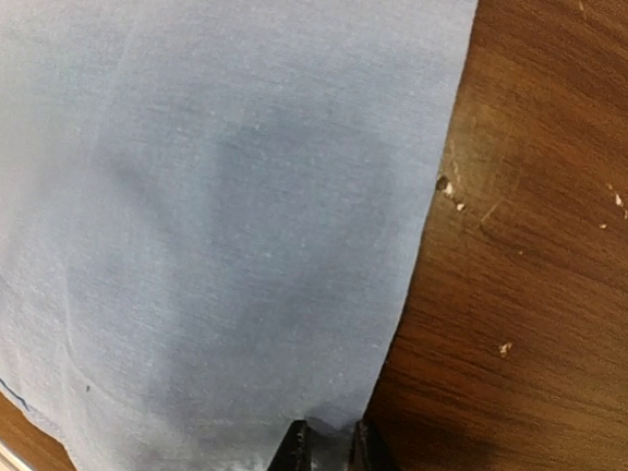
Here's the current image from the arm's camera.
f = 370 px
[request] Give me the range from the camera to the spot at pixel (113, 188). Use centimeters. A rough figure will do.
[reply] 9
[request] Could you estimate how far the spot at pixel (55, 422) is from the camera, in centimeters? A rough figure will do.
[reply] 11
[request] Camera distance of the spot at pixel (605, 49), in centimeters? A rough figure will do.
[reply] 7
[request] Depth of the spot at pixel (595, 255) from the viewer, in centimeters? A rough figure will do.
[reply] 8
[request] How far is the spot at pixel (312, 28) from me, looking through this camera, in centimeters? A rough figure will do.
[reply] 8
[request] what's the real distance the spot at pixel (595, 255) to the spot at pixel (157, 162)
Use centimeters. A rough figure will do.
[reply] 12
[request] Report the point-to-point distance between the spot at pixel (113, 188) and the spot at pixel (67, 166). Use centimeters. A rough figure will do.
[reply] 2
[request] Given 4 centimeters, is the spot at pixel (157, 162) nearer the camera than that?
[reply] No
